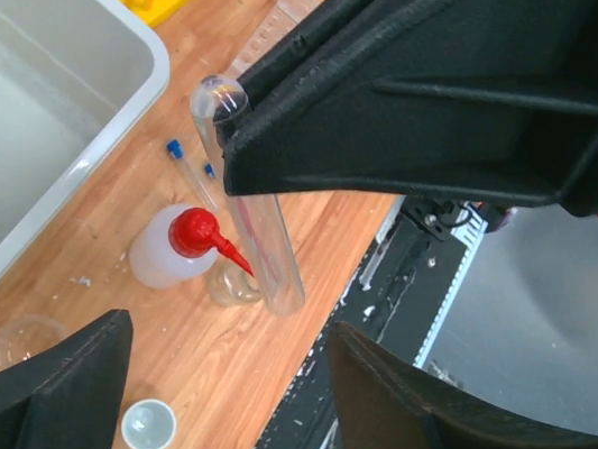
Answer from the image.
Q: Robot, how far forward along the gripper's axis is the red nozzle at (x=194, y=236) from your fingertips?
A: 5.7 inches more.
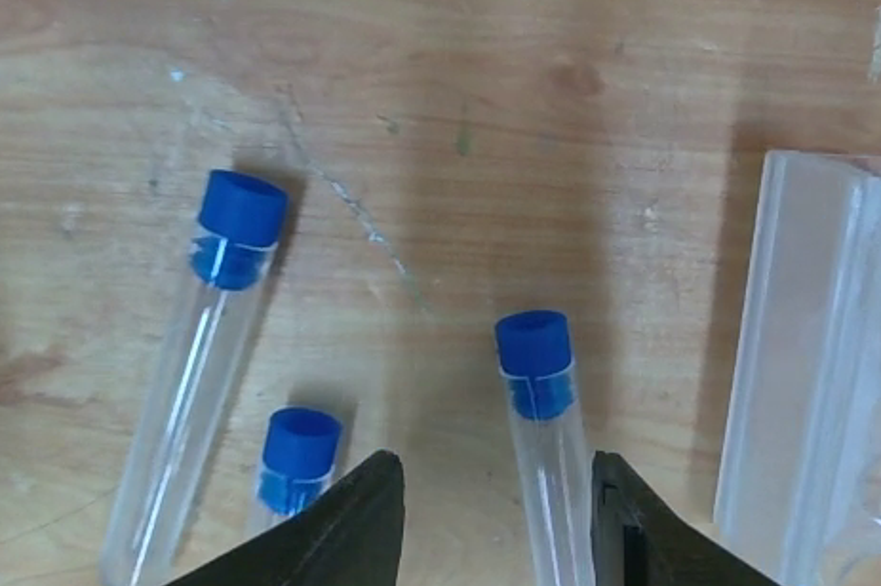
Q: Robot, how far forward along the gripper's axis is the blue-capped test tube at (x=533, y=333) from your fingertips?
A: 0.5 inches more.
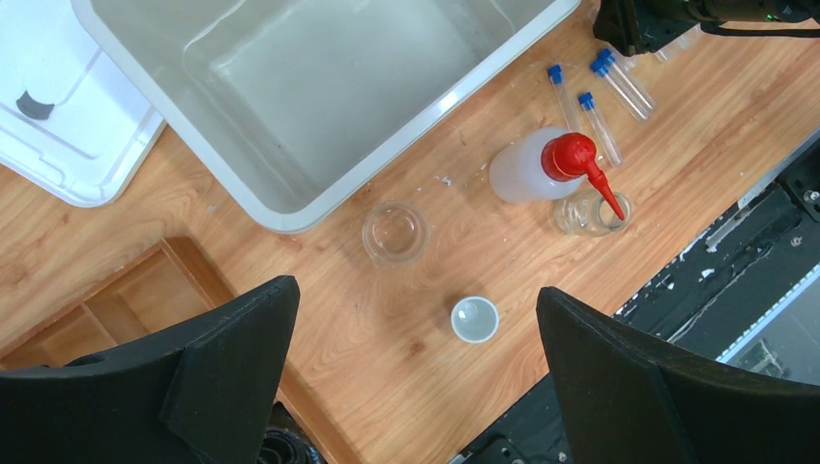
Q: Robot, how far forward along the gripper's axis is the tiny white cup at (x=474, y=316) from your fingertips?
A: 4.8 inches more.
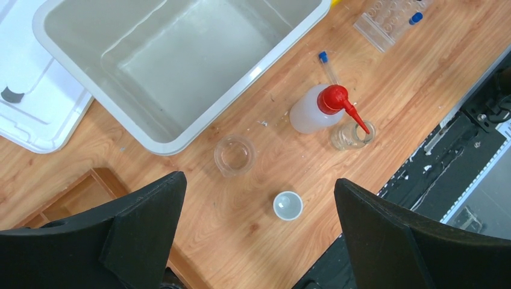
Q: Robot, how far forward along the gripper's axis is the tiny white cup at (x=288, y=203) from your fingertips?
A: 4.5 inches more.
